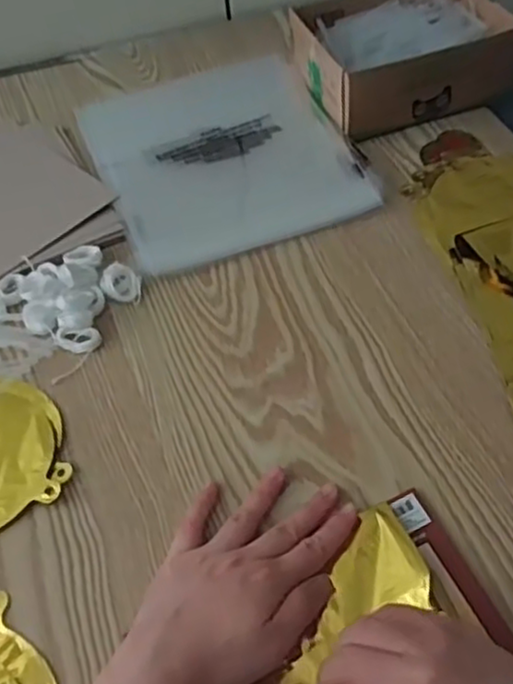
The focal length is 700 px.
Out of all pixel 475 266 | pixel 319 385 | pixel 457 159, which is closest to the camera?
pixel 319 385

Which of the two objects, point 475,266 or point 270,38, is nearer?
point 475,266

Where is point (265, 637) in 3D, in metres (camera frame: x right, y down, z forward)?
(0.005, 0.151, 0.355)

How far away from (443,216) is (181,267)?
0.222 meters

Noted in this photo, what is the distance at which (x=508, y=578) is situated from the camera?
400mm

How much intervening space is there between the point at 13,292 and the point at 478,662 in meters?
0.421

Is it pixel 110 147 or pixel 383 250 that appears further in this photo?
pixel 110 147

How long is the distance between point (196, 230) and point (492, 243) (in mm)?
242

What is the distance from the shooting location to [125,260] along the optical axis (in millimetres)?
576

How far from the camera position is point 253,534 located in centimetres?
41.9

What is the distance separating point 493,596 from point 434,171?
0.379m

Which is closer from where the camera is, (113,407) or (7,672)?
(7,672)

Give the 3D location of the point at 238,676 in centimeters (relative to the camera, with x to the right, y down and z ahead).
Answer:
(-0.9, 16.6, 34.5)

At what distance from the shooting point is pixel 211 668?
341 mm

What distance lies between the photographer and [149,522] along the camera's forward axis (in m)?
0.442

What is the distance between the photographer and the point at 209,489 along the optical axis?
0.446 metres

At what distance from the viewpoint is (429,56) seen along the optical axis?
655 millimetres

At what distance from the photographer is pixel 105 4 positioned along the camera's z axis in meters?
0.745

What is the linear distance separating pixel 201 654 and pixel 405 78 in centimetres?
53.9

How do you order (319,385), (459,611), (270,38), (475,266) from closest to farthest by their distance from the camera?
(459,611) < (319,385) < (475,266) < (270,38)

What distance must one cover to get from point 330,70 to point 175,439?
360 millimetres

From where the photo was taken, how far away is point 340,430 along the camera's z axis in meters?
0.472

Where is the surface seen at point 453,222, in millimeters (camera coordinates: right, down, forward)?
(164, -99, 578)
